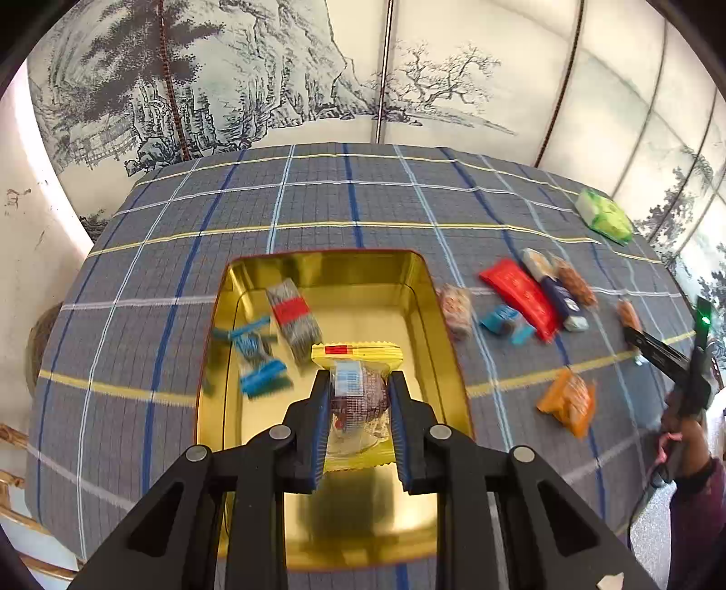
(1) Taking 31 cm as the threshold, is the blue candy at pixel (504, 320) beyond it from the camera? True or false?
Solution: false
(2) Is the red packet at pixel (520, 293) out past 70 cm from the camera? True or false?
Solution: false
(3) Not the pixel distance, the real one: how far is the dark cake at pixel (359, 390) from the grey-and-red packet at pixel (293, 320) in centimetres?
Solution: Around 10.9 cm, point to point.
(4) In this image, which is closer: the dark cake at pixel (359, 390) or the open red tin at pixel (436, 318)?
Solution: I'd say the dark cake.
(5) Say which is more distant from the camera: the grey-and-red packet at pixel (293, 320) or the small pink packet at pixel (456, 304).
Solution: The small pink packet is more distant.
